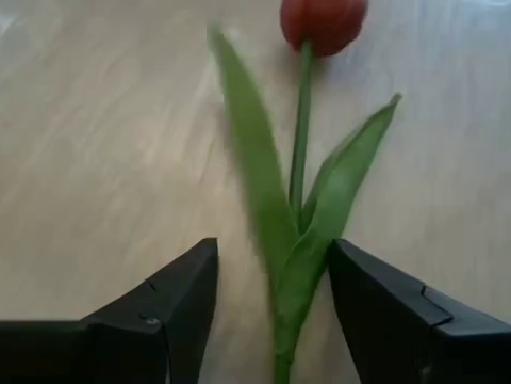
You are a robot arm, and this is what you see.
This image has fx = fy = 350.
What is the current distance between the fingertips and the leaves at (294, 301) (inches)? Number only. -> 0.6
